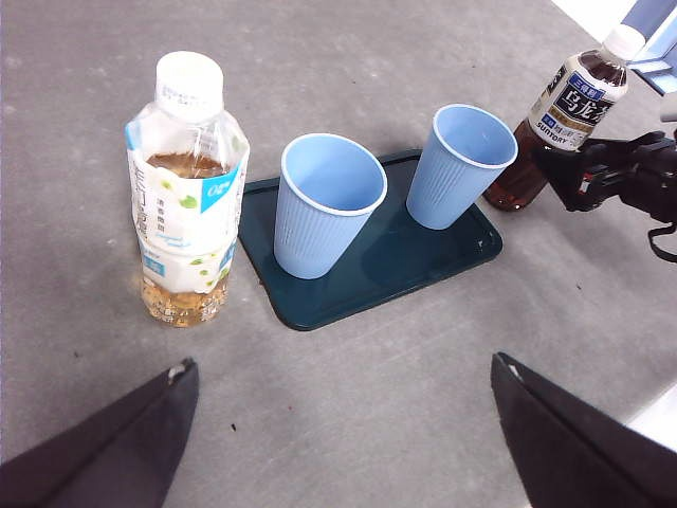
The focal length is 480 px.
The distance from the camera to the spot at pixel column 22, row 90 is 46.4 cm.
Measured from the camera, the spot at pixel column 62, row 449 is 8.1 cm away.
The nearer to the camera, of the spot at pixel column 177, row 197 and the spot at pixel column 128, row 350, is the spot at pixel column 177, row 197.
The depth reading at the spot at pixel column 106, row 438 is 8.4 cm.
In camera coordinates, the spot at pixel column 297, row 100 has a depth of 57.5 cm.
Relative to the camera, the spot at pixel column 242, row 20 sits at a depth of 63.6 cm.
